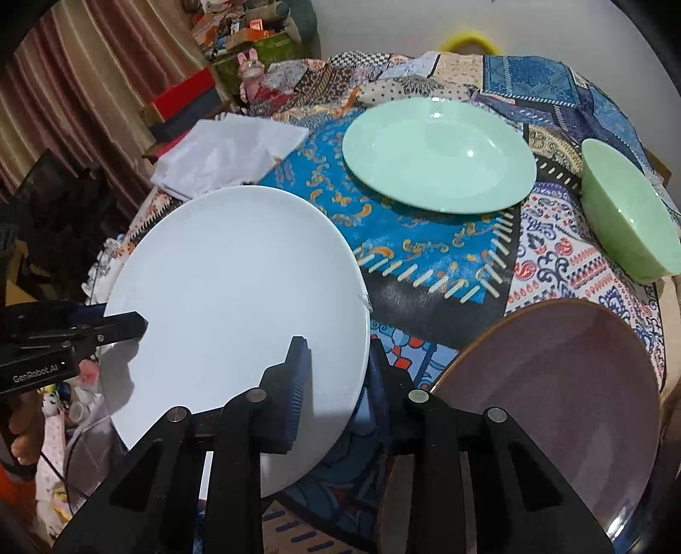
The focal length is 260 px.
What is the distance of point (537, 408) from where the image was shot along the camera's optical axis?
0.289ft

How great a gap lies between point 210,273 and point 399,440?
0.15m

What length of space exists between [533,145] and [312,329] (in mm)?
265

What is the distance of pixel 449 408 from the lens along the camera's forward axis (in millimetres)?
69

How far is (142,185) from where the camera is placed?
1137mm

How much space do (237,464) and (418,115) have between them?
1.032 ft

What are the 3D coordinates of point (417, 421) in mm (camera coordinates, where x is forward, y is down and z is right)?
(69, 42, 26)

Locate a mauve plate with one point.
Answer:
(566, 383)

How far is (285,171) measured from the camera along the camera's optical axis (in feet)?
0.73

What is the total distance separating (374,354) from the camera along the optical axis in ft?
0.35

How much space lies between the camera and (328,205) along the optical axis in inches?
7.74

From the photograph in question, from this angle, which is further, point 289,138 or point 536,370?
point 289,138

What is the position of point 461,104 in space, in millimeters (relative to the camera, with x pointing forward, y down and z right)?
(219, -200, 143)

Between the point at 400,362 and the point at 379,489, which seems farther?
the point at 400,362

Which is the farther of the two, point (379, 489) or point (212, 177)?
point (212, 177)

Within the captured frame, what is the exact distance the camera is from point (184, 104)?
0.64m

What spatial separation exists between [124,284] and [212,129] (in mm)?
611

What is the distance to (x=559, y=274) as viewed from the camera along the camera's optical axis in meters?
0.12
